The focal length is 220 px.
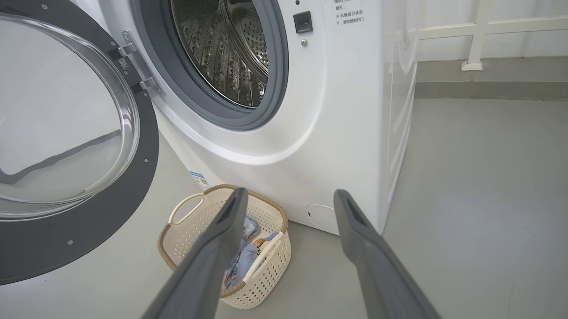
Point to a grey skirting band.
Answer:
(488, 84)

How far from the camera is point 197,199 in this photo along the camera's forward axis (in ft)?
1.892

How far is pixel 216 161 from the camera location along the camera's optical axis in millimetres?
566

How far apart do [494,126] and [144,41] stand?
1.001 meters

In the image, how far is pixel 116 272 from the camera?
2.034 feet

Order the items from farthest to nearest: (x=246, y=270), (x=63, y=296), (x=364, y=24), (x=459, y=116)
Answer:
(x=459, y=116) > (x=63, y=296) > (x=246, y=270) > (x=364, y=24)

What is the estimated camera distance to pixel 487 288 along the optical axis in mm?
372

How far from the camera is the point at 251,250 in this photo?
0.450 metres

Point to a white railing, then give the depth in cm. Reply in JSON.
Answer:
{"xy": [475, 40], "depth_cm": 80.1}

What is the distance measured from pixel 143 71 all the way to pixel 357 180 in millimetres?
496

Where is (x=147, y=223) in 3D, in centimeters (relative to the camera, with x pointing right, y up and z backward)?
(-47.4, -22.7, -75.5)

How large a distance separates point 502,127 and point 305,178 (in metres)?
0.714

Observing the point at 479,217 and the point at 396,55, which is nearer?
the point at 396,55

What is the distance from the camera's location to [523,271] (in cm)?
37.2

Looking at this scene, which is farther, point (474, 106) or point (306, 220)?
point (474, 106)

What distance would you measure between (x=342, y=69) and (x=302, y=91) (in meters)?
0.081

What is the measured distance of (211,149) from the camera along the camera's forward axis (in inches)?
21.37

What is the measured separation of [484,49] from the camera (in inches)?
34.34

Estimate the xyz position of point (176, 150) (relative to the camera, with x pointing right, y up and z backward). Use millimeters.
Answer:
(-318, 26, -647)
